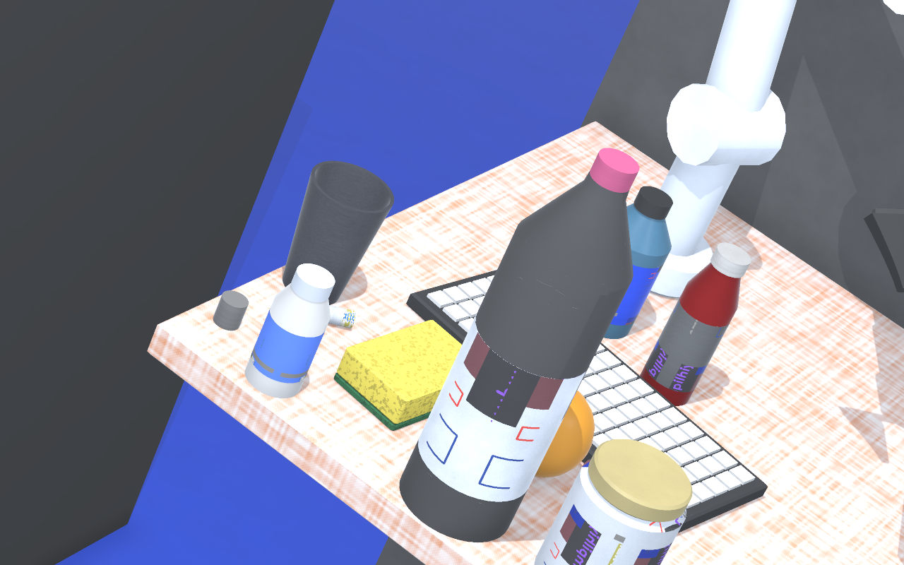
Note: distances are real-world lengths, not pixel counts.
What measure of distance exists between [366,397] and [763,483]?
337 millimetres

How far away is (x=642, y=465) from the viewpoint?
1.781 m

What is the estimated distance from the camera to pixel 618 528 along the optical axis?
1.753 meters

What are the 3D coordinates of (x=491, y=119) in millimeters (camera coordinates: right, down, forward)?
(66, -270, 4169)

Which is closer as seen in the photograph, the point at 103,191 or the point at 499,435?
the point at 499,435

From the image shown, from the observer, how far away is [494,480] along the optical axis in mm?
1795

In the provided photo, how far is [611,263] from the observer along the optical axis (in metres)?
1.713

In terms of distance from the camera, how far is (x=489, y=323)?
5.743 ft

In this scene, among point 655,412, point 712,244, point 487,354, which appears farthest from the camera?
point 712,244

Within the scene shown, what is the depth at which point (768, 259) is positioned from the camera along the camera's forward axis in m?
2.356

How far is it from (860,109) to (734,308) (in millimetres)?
351

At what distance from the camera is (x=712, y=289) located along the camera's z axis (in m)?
2.028

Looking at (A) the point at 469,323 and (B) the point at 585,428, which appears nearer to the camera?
(B) the point at 585,428

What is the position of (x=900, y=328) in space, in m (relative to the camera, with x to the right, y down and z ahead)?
(0.418, 0.043, 2.341)

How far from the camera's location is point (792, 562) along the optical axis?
1.959 metres

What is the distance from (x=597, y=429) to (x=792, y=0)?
1.376ft

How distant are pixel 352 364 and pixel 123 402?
0.901 meters

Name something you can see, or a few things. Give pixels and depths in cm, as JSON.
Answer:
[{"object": "cylinder", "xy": [230, 310], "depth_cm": 192.2}, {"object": "bottle", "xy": [524, 357], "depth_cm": 173.9}]
